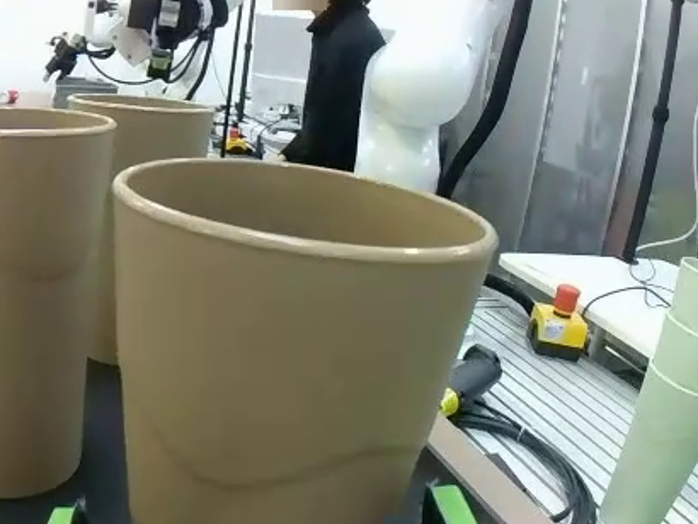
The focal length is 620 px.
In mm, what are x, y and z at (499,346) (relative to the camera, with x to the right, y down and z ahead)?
(209, 113, 829)

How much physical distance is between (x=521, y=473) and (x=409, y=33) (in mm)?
477

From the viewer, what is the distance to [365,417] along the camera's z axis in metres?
0.113

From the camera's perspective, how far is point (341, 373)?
108mm

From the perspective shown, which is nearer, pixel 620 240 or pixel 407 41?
pixel 407 41

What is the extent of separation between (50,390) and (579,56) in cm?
279.1

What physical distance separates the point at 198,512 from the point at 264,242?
0.205ft

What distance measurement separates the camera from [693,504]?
55.0 centimetres

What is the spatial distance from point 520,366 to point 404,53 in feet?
1.370

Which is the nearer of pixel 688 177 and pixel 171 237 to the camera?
pixel 171 237

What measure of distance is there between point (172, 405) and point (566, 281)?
949mm

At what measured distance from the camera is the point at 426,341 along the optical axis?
11.5 cm

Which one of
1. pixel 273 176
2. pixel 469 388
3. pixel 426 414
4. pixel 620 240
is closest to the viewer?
pixel 426 414

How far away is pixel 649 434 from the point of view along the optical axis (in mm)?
467

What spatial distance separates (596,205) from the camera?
2.528 m

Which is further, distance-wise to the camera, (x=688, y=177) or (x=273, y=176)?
(x=688, y=177)

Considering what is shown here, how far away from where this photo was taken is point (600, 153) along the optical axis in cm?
251.3

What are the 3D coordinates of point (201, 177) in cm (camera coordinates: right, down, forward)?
(-3.9, -2.3, 16.0)

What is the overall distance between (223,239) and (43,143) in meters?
0.107

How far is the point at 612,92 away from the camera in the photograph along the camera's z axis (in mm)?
2440

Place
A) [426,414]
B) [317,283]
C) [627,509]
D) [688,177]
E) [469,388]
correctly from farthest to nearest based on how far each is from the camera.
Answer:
[688,177] > [469,388] > [627,509] > [426,414] > [317,283]

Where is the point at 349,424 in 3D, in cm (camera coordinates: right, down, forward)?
(0.1, 3.0, 11.3)

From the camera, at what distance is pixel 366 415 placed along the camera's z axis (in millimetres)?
113
